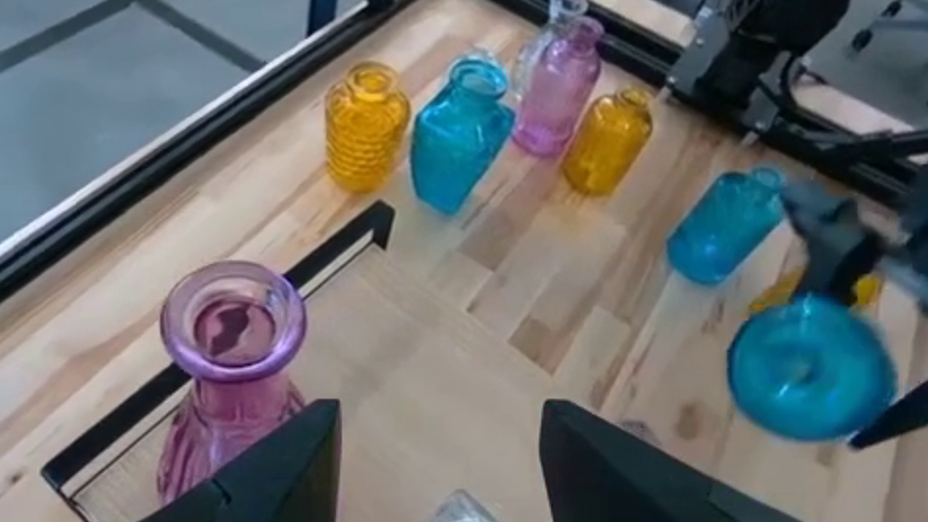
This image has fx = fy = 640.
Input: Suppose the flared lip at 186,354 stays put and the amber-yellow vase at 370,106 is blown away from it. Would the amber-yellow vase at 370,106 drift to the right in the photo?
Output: yes
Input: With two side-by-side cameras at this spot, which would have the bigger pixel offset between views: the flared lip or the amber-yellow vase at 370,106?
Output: the flared lip
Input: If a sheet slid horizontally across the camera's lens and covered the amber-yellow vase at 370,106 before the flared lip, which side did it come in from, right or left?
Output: right
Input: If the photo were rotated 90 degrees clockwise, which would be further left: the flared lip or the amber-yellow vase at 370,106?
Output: the flared lip
